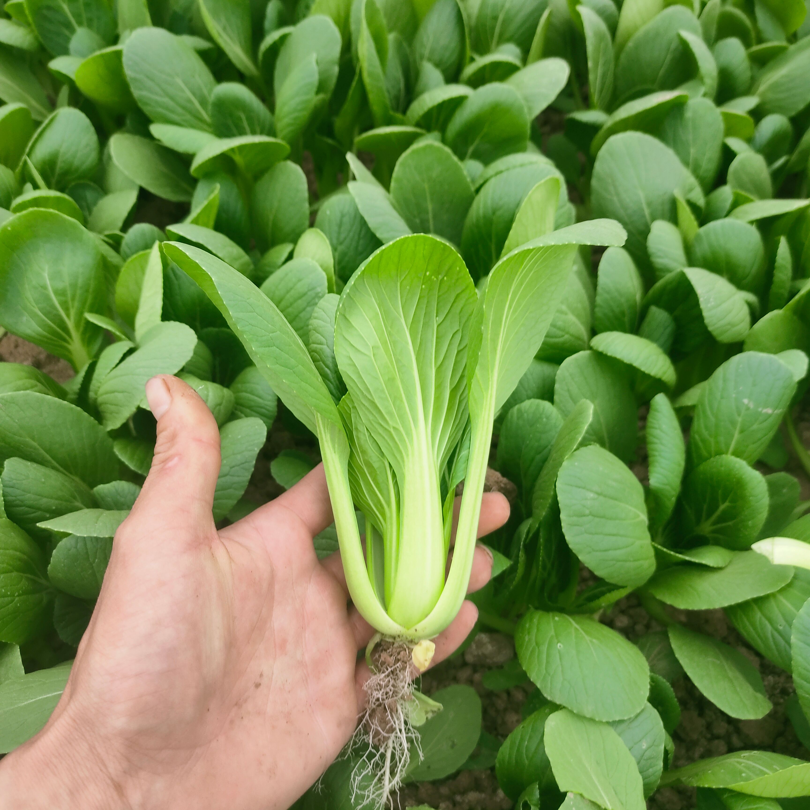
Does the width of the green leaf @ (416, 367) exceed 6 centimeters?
No
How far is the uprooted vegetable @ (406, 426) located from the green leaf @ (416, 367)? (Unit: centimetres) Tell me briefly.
Around 2.3 centimeters, point to point.
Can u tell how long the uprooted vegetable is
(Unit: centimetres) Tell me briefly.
My estimate is 21.3 centimeters.
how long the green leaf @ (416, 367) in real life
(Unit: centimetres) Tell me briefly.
My estimate is 14.3 centimeters.
